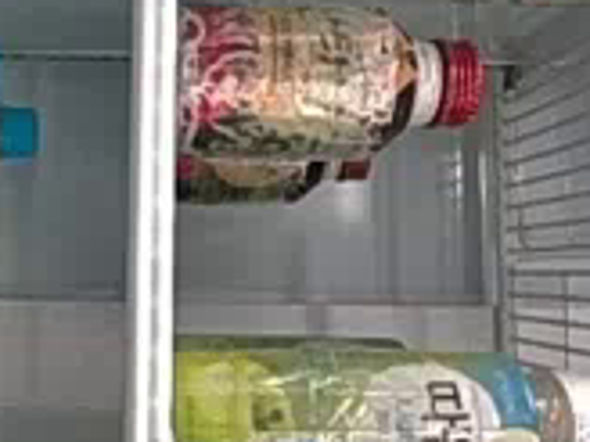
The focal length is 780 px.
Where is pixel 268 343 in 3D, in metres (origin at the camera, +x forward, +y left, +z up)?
(0.359, 0.014, -0.055)

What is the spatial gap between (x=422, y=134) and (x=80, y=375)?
339 mm

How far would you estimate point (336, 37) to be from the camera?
12.24 inches

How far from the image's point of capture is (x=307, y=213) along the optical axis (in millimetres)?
651

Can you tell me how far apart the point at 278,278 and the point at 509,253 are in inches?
7.06

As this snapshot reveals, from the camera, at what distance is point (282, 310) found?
62.8 cm

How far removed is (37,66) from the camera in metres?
0.599

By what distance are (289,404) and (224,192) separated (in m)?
0.190

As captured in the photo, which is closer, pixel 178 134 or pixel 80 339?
pixel 178 134

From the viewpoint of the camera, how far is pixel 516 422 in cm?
32.2

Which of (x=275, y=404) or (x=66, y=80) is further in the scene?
(x=66, y=80)

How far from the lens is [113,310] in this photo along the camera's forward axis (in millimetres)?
598

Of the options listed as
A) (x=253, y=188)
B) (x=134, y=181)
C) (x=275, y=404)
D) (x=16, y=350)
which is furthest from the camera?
(x=16, y=350)

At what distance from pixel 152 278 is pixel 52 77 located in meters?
0.391

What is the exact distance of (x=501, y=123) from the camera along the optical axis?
656mm

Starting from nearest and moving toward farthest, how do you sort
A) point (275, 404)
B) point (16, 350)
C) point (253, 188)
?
point (275, 404) < point (253, 188) < point (16, 350)

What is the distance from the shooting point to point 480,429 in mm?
318

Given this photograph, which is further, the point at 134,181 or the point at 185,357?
the point at 185,357

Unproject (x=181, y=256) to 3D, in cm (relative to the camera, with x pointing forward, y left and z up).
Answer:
(62.6, 9.3, -2.9)

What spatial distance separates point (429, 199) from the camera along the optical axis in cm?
67.0

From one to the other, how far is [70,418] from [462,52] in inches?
16.71

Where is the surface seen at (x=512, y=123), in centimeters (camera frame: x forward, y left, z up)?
(64.9, -16.6, 7.7)

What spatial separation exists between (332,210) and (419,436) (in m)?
0.353
